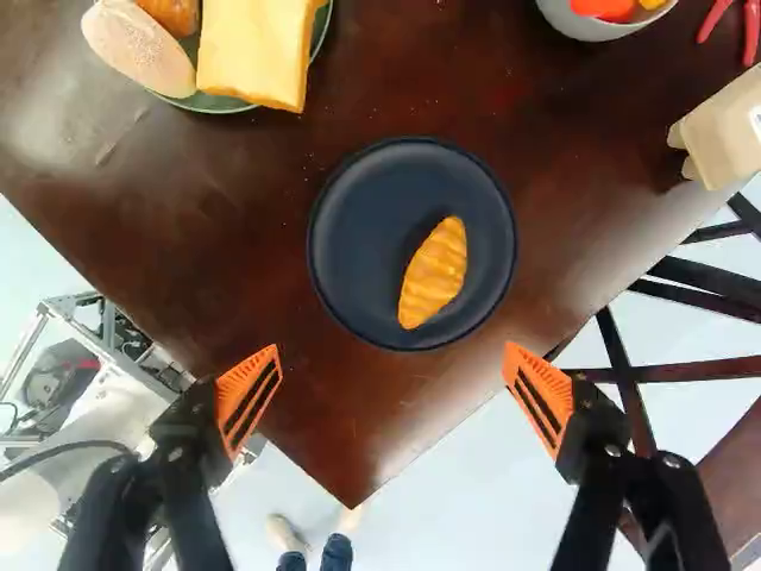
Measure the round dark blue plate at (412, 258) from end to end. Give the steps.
Physical size ≈ 25.7 cm
Endpoints: (412, 138), (412, 350)
Size in the image = 350 - 138 = 212 px
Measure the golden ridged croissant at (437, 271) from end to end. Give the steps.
Physical size ≈ 14.2 cm
Endpoints: (409, 328), (462, 222)
Size in the image = √((462 - 409)² + (328 - 222)²) = 119 px
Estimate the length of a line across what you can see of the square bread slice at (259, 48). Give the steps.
Physical size ≈ 11.3 cm
Endpoints: (200, 40), (308, 56)
Size in the image = √((308 - 200)² + (56 - 40)²) = 109 px
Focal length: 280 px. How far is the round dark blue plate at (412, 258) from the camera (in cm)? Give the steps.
Distance = focal length × physical size / size in the image = 280 × 25.7 / 212 = 33.9 cm
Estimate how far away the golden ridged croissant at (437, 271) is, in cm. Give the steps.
Distance = focal length × physical size / size in the image = 280 × 14.2 / 119 = 33.4 cm
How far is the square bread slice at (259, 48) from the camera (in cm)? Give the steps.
Distance = focal length × physical size / size in the image = 280 × 11.3 / 109 = 29.0 cm
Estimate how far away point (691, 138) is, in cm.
31.2
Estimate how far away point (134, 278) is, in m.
0.36
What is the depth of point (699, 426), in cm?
127.1
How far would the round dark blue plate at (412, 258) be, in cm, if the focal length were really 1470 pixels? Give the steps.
Distance = focal length × physical size / size in the image = 1470 × 25.7 / 212 = 178.2 cm
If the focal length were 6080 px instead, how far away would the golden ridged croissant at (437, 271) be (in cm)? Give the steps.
Distance = focal length × physical size / size in the image = 6080 × 14.2 / 119 = 725.5 cm
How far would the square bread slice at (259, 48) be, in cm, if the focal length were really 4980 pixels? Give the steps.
Distance = focal length × physical size / size in the image = 4980 × 11.3 / 109 = 516.3 cm
